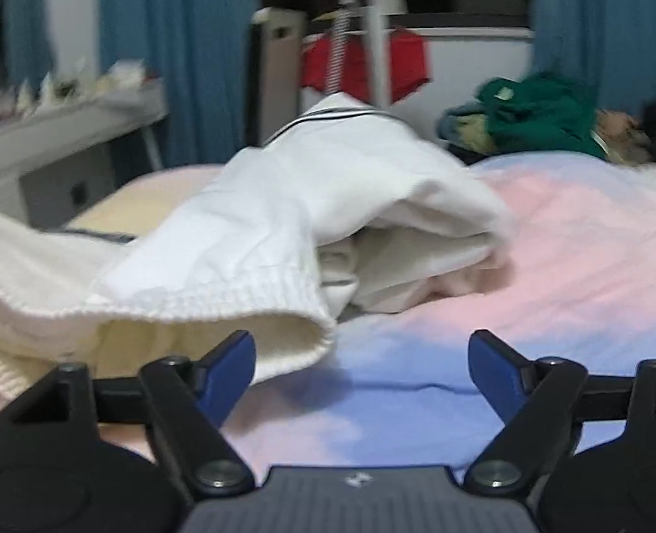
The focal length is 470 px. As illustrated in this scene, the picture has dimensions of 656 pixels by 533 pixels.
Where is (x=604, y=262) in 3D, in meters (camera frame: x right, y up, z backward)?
(0.272, 0.000, -0.410)

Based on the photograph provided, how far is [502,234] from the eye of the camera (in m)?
0.367

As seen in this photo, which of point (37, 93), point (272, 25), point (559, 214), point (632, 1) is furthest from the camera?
point (37, 93)

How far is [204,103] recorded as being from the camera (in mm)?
1902

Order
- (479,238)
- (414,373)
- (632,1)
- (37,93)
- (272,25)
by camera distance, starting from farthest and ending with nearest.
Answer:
(37,93) > (632,1) > (272,25) > (479,238) > (414,373)

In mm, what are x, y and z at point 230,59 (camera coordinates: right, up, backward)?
(-417, 850, -1797)

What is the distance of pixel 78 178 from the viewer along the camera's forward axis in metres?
1.930

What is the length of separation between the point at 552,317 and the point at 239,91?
176.7 centimetres

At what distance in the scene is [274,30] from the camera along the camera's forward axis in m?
1.088

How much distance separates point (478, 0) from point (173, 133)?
4.701ft

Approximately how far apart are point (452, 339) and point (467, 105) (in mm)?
1401

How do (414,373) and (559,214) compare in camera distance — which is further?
(559,214)

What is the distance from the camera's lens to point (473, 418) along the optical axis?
269mm

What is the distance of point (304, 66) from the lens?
1402mm

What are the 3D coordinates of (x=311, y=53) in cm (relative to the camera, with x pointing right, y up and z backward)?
(-5.8, 66.8, -138.2)

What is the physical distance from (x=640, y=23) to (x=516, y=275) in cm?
158.8

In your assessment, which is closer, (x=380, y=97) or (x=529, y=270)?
(x=529, y=270)

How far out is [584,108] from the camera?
129.7cm

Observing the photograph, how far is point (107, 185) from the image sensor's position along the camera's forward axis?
2.115m

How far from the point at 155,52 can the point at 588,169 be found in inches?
75.04

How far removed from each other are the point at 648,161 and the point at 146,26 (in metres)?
2.048

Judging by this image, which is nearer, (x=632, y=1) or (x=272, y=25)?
(x=272, y=25)

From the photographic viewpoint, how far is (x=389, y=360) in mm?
332
